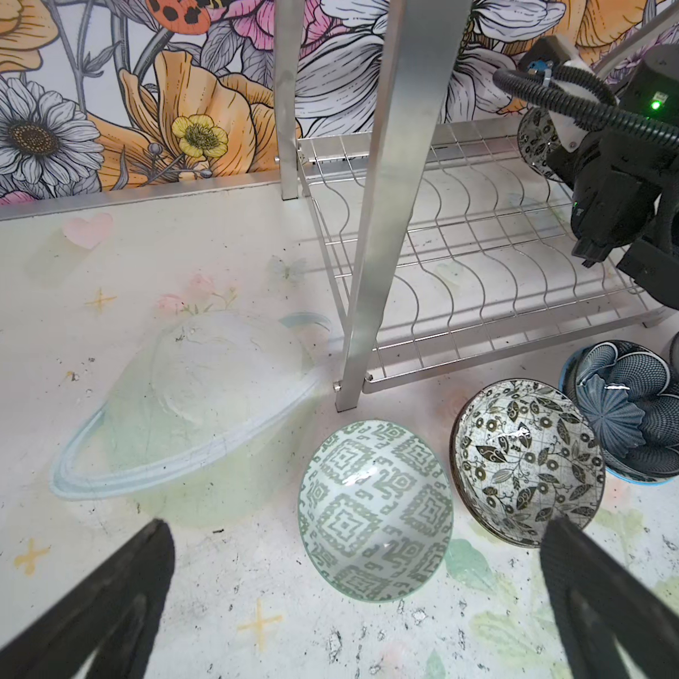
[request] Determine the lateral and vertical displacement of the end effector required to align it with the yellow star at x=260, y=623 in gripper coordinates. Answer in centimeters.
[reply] left 7.6 and down 23.6
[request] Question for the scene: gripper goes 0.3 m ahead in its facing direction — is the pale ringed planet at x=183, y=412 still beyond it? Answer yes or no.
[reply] No
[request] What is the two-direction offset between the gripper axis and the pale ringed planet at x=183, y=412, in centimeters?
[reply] left 16.2 and down 13.9
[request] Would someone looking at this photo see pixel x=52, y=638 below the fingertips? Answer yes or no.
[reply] Yes
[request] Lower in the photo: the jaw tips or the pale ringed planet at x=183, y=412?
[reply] The jaw tips
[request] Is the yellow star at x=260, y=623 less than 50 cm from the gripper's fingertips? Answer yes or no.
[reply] Yes
